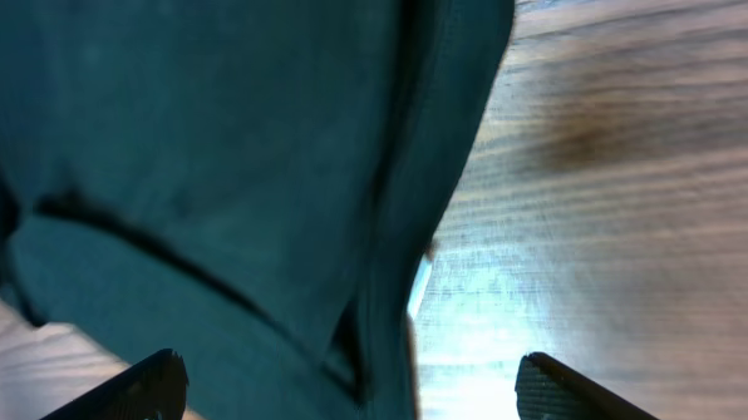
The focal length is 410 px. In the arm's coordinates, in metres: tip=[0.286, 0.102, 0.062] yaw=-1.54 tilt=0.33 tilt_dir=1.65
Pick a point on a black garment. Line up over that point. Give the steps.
Black garment: pixel (212, 144)
Where the gripper would land: (412, 240)
Gap right in the image ≈ -0.083 m
Gap up in the image ≈ 0.032 m
Image right, in the arm's axes = (cos(yaw), sin(yaw)) = (cos(-1.54), sin(-1.54)) = (0.031, -1.000)
Image up, in the arm's axes = (-sin(yaw), cos(yaw)) = (1.000, 0.031)
Move = gap right * image right + gap up * image up = -0.083 * (0.031, -1.000) + 0.032 * (1.000, 0.031) = (0.029, 0.084) m
Goal = tip + move = (0.286, 0.102) + (0.029, 0.084) = (0.315, 0.186) m
Distance to move = sqrt(0.029^2 + 0.084^2) = 0.089 m
Lined up already (within 0.02 m)? 0.089 >= 0.02, so no
